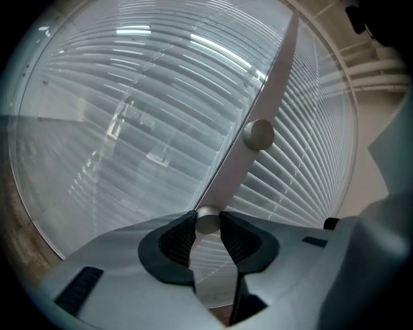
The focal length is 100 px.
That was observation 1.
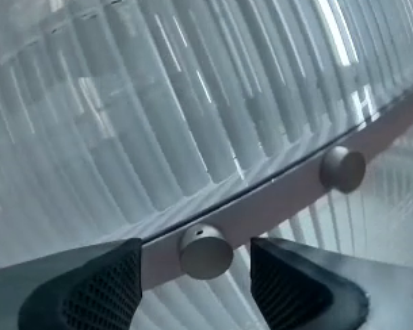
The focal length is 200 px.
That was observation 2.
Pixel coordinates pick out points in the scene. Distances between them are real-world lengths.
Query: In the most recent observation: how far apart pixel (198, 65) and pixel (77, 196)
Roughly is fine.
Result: approximately 115 mm
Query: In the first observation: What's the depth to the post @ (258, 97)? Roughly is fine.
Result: approximately 98 mm
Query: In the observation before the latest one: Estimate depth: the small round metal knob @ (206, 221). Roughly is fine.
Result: approximately 92 mm
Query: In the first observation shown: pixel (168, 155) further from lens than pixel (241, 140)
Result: yes
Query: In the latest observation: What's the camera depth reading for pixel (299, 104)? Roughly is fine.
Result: approximately 142 mm
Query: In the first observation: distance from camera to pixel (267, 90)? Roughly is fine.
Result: approximately 91 mm
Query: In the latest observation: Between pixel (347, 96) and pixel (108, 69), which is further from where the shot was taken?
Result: pixel (347, 96)
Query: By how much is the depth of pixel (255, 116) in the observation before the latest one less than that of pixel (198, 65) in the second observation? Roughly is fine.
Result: 26 mm
